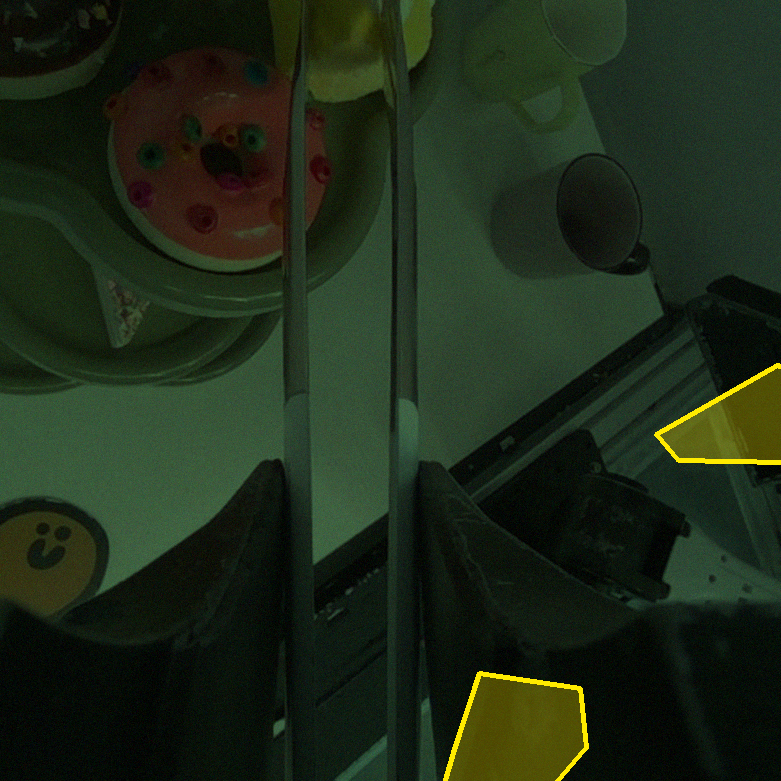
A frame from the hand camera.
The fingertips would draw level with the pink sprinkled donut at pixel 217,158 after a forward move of 4 in.
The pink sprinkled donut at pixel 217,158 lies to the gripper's left.
